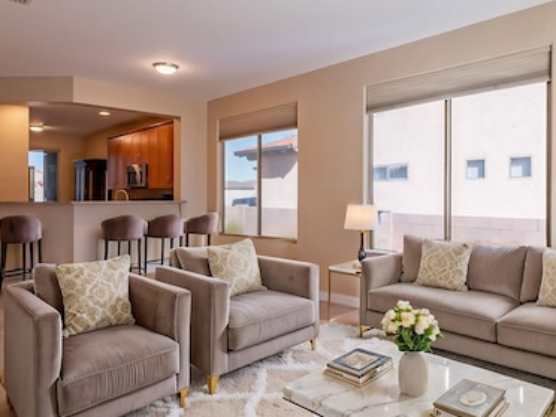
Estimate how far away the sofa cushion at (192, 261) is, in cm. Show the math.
Edges: (170, 261), (208, 261)
Actual size ≈ 28.3 cm
Apparent size = 208 − 170 = 38 px
Focal length ≈ 430 px
Distance from the camera = focal length × actual size ÷ apparent size = 430 × 28.3 ÷ 38 = 320.2 cm
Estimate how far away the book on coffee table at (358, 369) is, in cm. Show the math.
Edges: (324, 371), (392, 360)
Actual size ≈ 30.9 cm
Apparent size = √((392 − 324)² + (371 − 360)²) = 69 px
Distance from the camera = focal length × actual size ÷ apparent size = 430 × 30.9 ÷ 69 = 192.6 cm
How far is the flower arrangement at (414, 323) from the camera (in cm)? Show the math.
Edges: (381, 326), (439, 326)
Actual size ≈ 24.3 cm
Apparent size = 439 − 381 = 58 px
Distance from the camera = focal length × actual size ÷ apparent size = 430 × 24.3 ÷ 58 = 180.2 cm
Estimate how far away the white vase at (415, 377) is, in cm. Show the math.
Edges: (412, 351), (412, 397)
Actual size ≈ 19.6 cm
Apparent size = 397 − 351 = 46 px
Distance from the camera = focal length × actual size ÷ apparent size = 430 × 19.6 ÷ 46 = 183.2 cm
